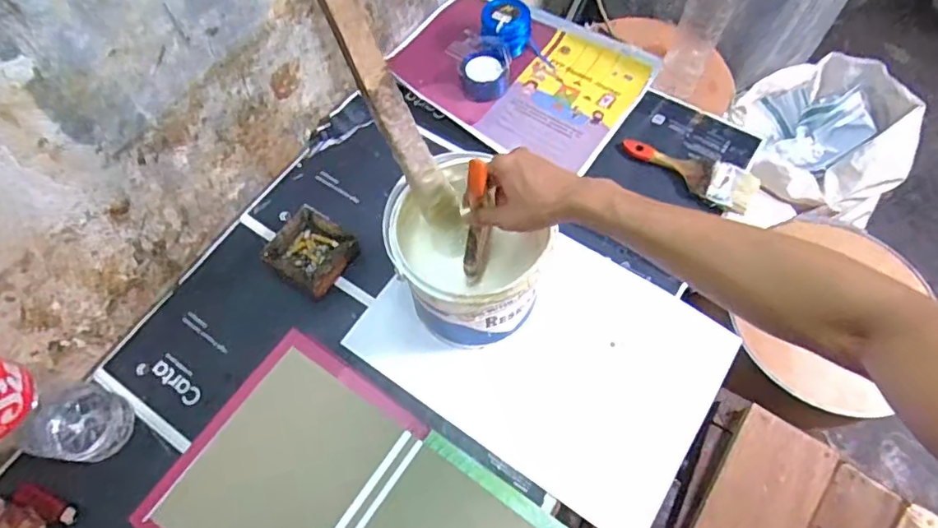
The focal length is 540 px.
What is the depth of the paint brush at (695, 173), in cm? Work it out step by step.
Edges: (621, 141), (752, 198)
Actual size across the line of sight ≈ 21.9 cm
Size in the image = √((752 - 621)² + (198 - 141)²) = 143 px
Distance from the camera = focal length × actual size / size in the image = 540 × 21.9 / 143 = 82.7 cm
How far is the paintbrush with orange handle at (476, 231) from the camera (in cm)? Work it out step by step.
Edges: (481, 159), (476, 284)
Actual size across the line of sight ≈ 13.5 cm
Size in the image = √((481 - 476)² + (284 - 159)²) = 125 px
Distance from the camera = focal length × actual size / size in the image = 540 × 13.5 / 125 = 58.3 cm
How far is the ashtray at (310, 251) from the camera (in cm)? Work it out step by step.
Edges: (282, 226), (341, 274)
Actual size across the line of sight ≈ 11.1 cm
Size in the image = √((341 - 282)² + (274 - 226)²) = 76 px
Distance from the camera = focal length × actual size / size in the image = 540 × 11.1 / 76 = 78.9 cm
